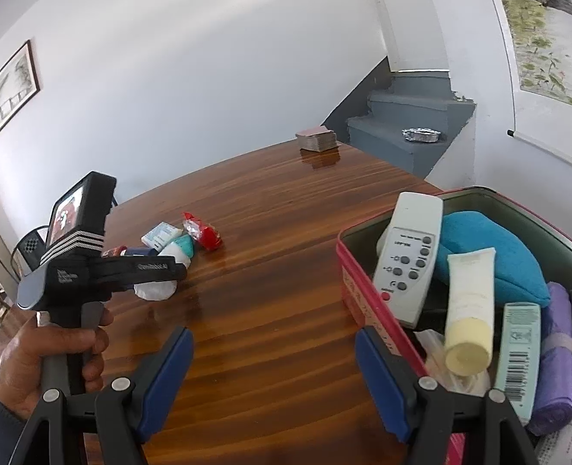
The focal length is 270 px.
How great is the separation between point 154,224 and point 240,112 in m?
1.497

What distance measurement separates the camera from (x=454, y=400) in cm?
5.6

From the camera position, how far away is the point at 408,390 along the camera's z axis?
0.215 feet

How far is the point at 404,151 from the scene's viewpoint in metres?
1.182

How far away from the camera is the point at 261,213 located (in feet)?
1.300

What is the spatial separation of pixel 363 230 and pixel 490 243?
9.9 cm

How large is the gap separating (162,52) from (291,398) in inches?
80.28

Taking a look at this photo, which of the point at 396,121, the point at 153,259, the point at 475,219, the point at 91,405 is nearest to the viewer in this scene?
the point at 91,405

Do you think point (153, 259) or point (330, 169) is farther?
point (330, 169)

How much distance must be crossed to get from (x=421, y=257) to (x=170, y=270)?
20.4cm

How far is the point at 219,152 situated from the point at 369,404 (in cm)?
192.0

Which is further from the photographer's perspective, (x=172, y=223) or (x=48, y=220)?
(x=48, y=220)

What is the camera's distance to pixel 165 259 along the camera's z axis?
0.216 metres

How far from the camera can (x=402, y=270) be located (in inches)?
6.37

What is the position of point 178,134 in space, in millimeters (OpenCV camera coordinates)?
(-754, -719, 1719)

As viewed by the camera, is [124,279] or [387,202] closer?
[124,279]

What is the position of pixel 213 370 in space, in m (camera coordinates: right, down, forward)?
(-0.056, 0.106, 0.181)

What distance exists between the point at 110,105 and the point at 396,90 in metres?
2.142

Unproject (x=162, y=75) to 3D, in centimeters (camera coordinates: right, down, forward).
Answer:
(-82.8, -112.1, 148.0)

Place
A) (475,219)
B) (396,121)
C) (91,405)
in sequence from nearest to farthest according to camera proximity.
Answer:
(91,405)
(475,219)
(396,121)

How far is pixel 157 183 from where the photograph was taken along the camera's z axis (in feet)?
6.082

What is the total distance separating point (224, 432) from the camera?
5.26 inches

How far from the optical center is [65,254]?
0.472ft
